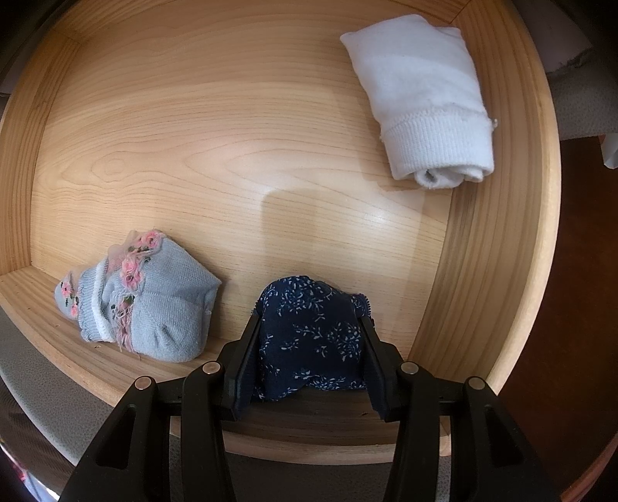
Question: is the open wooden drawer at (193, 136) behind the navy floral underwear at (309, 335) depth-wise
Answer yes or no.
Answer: Yes

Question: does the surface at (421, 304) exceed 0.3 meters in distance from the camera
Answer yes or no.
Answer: No

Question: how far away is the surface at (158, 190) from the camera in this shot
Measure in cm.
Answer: 11.6 centimeters

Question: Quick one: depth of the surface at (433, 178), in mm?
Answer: 103 millimeters

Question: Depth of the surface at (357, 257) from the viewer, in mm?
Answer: 135 millimeters

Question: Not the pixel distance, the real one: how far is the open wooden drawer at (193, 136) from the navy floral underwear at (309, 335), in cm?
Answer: 12.2 centimeters

